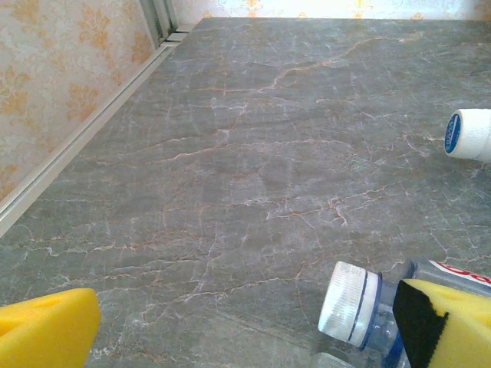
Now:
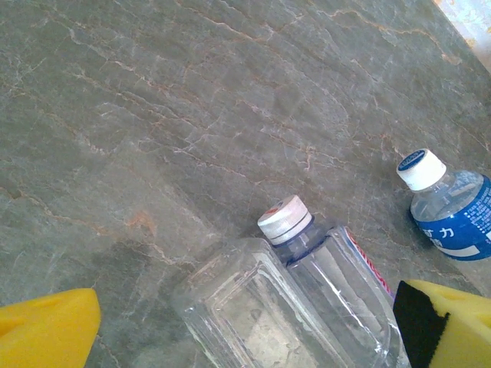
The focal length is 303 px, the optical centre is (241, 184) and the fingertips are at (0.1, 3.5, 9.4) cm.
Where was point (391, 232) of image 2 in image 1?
out of view
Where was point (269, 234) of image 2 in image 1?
[341, 336]
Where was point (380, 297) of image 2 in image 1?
out of view
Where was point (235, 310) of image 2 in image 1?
out of view
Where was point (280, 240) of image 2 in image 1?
[358, 335]
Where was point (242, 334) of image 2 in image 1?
out of view
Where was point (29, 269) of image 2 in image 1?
out of view
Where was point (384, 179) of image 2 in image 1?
[446, 174]
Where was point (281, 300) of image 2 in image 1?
out of view
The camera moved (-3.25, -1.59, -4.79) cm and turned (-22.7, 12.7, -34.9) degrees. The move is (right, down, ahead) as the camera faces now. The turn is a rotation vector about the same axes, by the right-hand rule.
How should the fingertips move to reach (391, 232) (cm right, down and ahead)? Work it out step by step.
Same point in image 1: out of view, so can't triangulate
Depth by eye ~ 26.3 cm
Right of the camera = (x - centre x) * depth / focal length = (391 - 241) * 26.3 / 303 = 13.0 cm
Down from the camera = (y - centre y) * depth / focal length = (232 - 184) * 26.3 / 303 = 4.2 cm
Offset = (right, down, depth) - fingertips = (13.0, 4.2, 26.3) - (0.1, 3.5, 9.4) = (12.9, 0.7, 16.9) cm
Between the fingers? no
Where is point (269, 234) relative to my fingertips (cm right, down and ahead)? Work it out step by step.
Same point in image 1: (341, 336)
Lens distortion: small
Corrected for the turn = (341, 336) rotated by (22.7, -12.7, 34.9) degrees = (209, 216)
Parallax in x = 209 - 269 = -60 px
Pixels from centre = 209 - 241 = -32 px
Depth = (focal length * move right - pixels from centre * move ahead) / parallax = (303 * (-3.25) - (-32) * (-4.79)) / (-60) = (-984.75 - 153.28) / (-60) = -1138.03 / (-60) = 19.0 cm
Right of the camera = (x - centre x) * depth / focal length = (269 - 241) * 19.0 / 303 = 1.8 cm
Down from the camera = (y - centre y) * depth / focal length = (234 - 184) * 19.0 / 303 = 3.1 cm
Offset = (right, down, depth) - fingertips = (1.8, 3.1, 19.0) - (0.1, 3.5, 9.4) = (1.7, -0.4, 9.6) cm
Between the fingers? no
